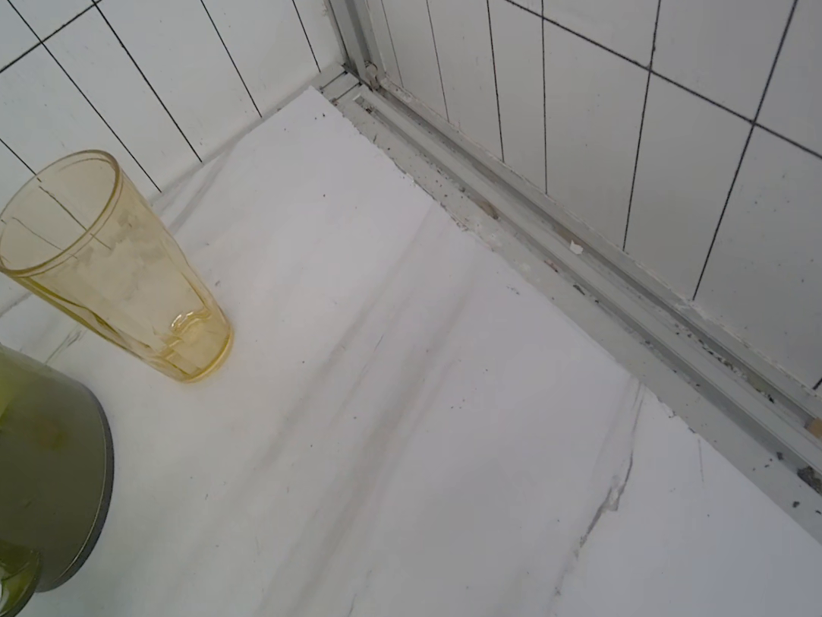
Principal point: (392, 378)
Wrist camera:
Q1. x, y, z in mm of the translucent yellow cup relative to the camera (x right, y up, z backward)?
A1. (-149, 55, -279)

